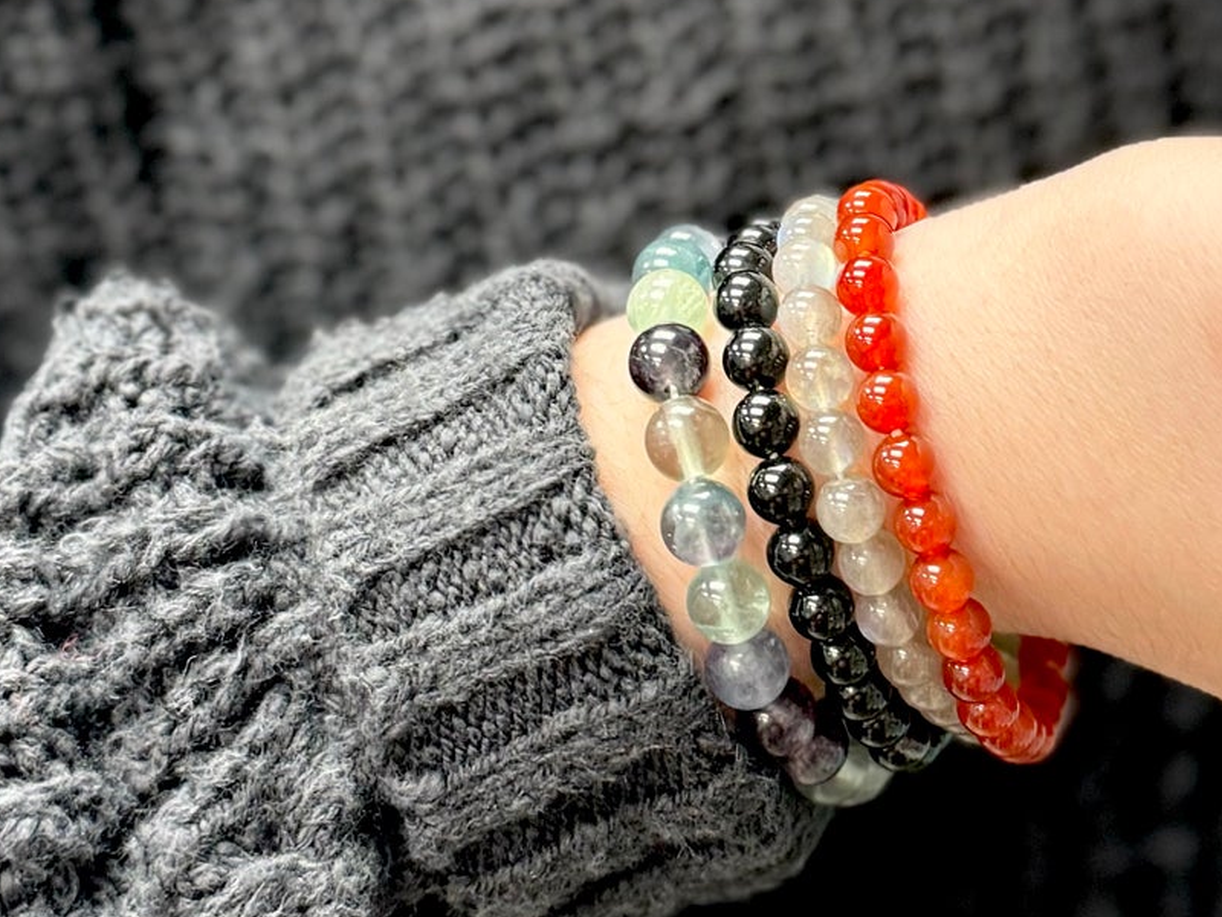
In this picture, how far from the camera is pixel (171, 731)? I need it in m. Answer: That's 0.339 m.
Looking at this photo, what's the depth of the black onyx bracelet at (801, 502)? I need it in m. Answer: 0.321 m from the camera.
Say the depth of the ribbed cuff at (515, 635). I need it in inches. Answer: 13.1 in or so.
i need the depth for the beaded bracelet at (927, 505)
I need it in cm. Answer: Around 31.8 cm.
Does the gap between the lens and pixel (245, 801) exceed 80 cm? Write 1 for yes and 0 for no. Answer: 0
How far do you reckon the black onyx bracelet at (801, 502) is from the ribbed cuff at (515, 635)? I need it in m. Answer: 0.035 m
